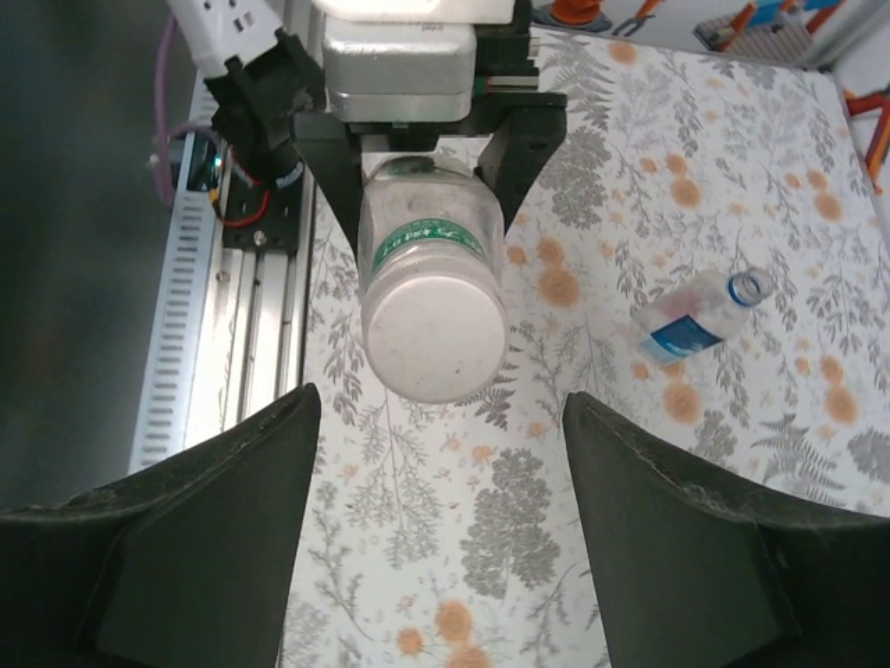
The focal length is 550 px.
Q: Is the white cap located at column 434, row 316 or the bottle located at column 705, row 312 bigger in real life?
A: The bottle
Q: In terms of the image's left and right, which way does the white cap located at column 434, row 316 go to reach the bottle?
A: Right
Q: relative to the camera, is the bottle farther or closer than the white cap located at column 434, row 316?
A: Farther
